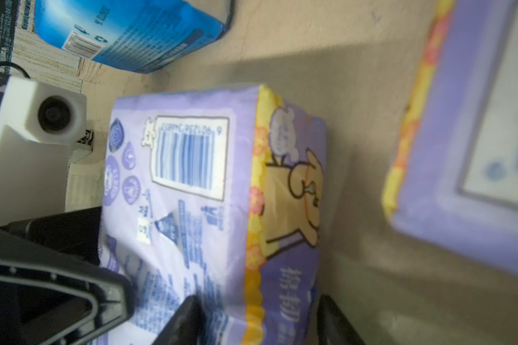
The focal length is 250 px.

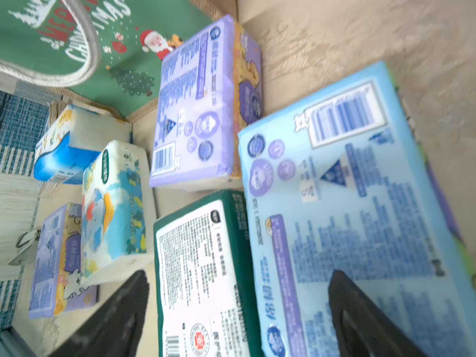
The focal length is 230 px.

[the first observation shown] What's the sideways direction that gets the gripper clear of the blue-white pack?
right
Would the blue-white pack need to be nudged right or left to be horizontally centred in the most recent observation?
left
